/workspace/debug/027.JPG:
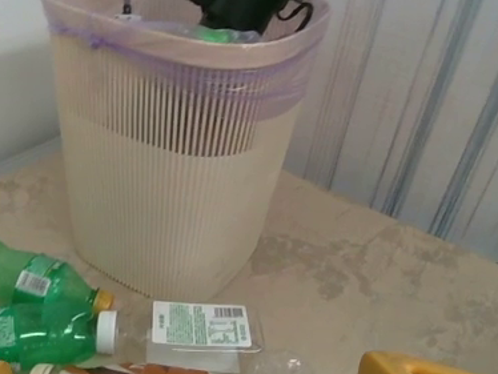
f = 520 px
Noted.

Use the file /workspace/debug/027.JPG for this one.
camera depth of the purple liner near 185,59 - 391 mm.
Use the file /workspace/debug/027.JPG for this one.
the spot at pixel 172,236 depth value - 502 mm.
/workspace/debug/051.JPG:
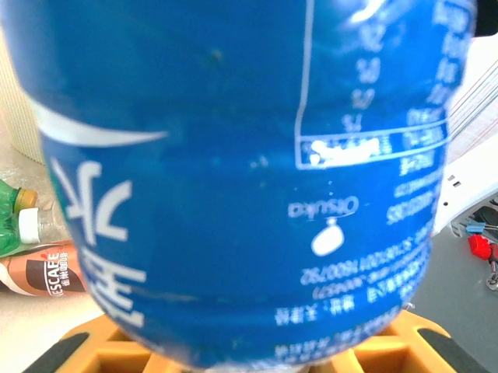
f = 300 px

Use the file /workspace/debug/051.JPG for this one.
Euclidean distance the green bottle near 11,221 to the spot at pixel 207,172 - 370 mm.
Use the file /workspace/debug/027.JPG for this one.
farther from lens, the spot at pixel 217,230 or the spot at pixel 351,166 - The spot at pixel 351,166.
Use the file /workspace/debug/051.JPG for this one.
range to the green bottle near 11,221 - 324 mm.
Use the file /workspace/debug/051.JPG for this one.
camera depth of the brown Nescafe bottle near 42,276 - 293 mm.
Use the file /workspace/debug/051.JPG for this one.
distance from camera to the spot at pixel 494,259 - 639 mm.
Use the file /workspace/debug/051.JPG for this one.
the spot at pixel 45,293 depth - 300 mm.
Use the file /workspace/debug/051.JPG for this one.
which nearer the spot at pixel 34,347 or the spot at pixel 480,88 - The spot at pixel 34,347.
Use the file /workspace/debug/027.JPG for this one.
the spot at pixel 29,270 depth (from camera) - 487 mm.
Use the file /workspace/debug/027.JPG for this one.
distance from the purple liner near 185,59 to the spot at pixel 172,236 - 184 mm.
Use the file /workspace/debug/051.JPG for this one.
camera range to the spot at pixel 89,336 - 62 mm.
